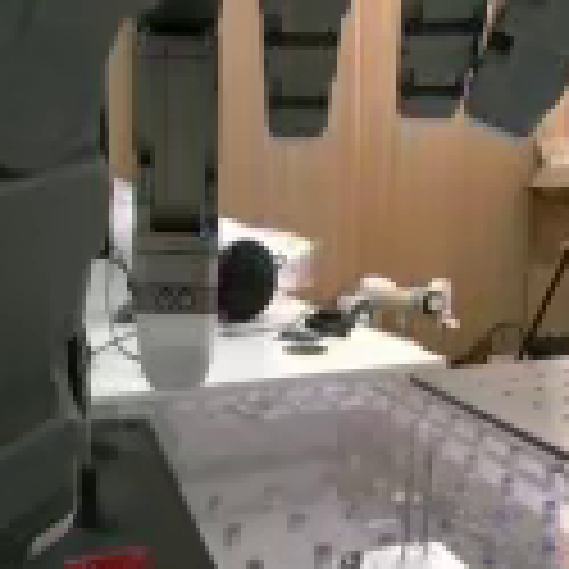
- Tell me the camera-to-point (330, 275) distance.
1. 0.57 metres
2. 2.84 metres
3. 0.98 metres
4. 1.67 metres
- 2
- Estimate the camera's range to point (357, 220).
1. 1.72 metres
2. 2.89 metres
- 2
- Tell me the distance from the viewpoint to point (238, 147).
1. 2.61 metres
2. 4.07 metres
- 1
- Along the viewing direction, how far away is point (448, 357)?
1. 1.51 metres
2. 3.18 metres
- 2
